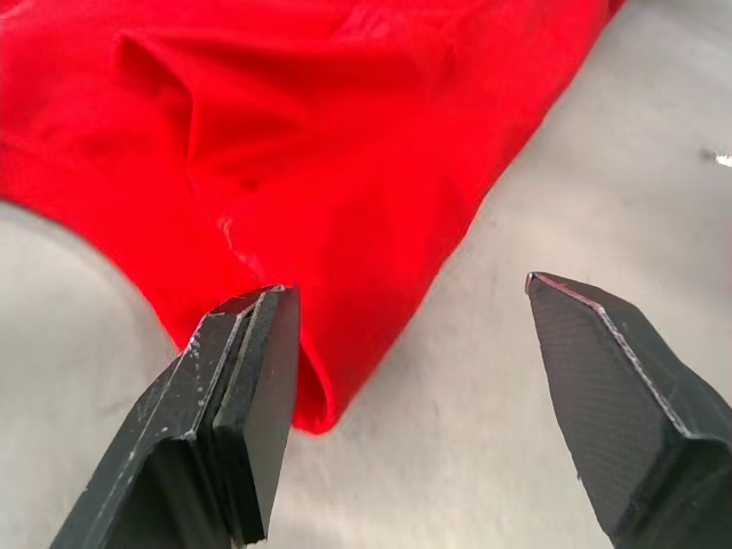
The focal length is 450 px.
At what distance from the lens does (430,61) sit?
6.59 inches

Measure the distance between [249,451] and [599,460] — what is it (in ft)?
0.182

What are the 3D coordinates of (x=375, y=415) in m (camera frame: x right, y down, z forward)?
(0.002, 0.037, 0.115)

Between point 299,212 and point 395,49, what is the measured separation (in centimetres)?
7.6

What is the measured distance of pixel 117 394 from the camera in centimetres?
10.0

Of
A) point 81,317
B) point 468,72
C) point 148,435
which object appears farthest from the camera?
point 468,72

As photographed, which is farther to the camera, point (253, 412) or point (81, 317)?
point (81, 317)

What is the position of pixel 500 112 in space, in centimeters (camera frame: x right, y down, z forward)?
(5.2, -6.3, 17.6)

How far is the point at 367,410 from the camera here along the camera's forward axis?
115mm

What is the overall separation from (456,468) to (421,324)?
40mm

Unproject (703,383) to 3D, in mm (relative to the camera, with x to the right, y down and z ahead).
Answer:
(47, 16, 62)

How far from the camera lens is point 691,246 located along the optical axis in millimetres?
182

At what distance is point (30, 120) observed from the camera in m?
0.121

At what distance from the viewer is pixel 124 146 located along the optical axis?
0.402 feet

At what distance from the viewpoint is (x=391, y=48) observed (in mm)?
157

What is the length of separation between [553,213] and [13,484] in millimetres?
176

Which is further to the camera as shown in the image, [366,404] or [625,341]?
[366,404]

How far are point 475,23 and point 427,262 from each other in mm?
122

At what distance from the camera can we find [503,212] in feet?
0.533

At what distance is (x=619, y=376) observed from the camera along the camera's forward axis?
0.217ft

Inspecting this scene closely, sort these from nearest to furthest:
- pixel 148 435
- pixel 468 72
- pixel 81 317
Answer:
pixel 148 435 → pixel 81 317 → pixel 468 72
